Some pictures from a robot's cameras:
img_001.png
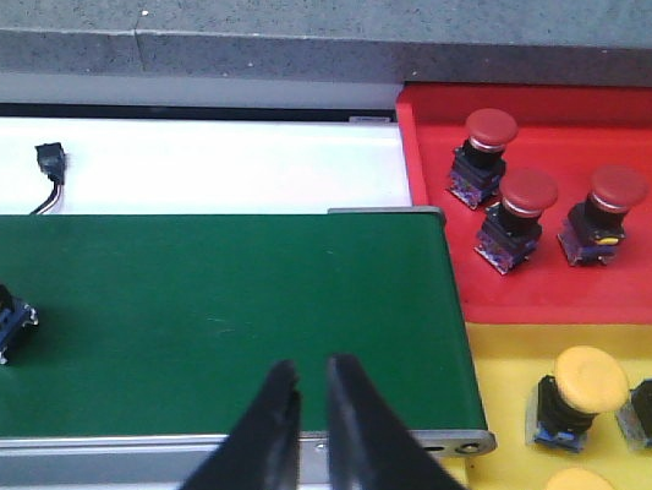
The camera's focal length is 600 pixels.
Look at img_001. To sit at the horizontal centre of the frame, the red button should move left.
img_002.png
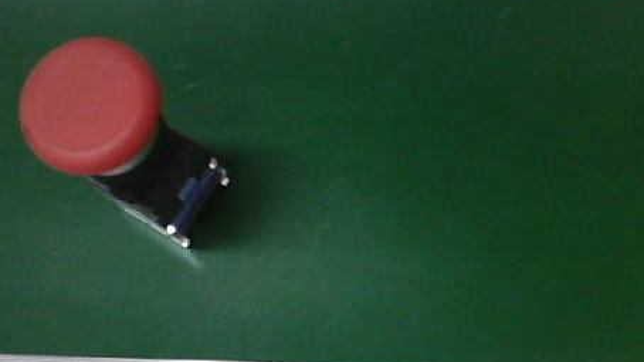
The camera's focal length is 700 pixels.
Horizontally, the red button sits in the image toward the left.
